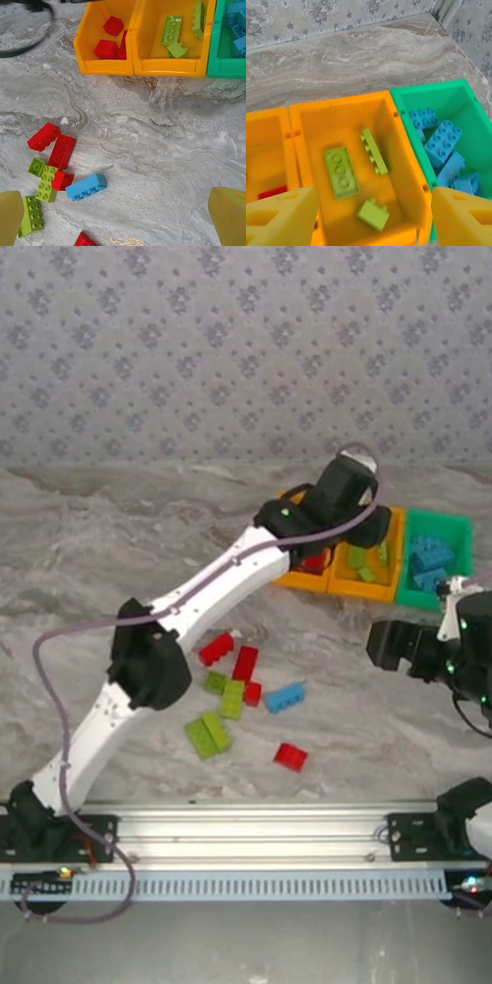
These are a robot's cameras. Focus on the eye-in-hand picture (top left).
the blue brick located at (86, 186) left-right offset relative to the gripper: 4.4cm to the left
jaw tips to the blue brick located at (86, 186) forward along the tool axis: 18.3cm
